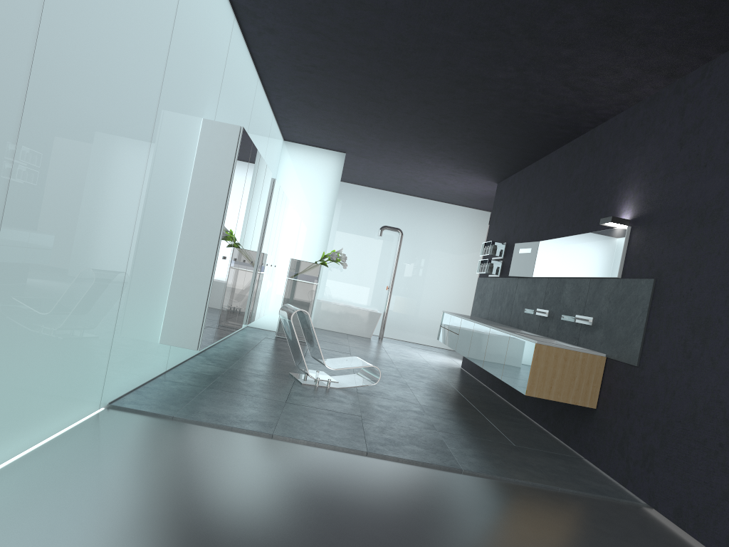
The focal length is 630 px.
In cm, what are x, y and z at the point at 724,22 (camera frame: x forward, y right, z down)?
(479, 273, -201)

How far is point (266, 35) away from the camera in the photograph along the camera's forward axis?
6966 mm

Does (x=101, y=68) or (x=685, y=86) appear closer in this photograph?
(x=101, y=68)

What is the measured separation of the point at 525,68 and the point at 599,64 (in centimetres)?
75

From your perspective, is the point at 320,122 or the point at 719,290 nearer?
the point at 719,290

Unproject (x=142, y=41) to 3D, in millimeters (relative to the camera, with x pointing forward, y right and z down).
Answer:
(4175, -1472, -1624)

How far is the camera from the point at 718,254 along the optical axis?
4806mm

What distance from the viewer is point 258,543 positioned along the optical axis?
3073mm

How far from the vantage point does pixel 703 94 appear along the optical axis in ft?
18.0

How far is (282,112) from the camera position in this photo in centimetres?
1032

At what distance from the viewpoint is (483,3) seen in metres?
5.24

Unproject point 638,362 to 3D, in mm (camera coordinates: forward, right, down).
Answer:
(5679, 2463, 680)

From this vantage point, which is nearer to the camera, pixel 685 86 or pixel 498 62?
pixel 685 86

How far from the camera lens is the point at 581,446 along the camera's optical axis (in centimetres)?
653

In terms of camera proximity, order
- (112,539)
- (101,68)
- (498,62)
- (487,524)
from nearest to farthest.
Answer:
1. (112,539)
2. (101,68)
3. (487,524)
4. (498,62)

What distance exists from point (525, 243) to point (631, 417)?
174 inches

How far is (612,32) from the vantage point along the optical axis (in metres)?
5.30

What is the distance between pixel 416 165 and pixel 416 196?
13.1 feet

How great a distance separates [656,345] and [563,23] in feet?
9.36

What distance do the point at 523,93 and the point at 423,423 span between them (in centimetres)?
387

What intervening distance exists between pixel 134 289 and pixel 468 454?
125 inches

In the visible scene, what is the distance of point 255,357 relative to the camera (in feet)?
29.0

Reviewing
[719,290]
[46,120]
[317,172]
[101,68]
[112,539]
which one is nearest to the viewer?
[112,539]
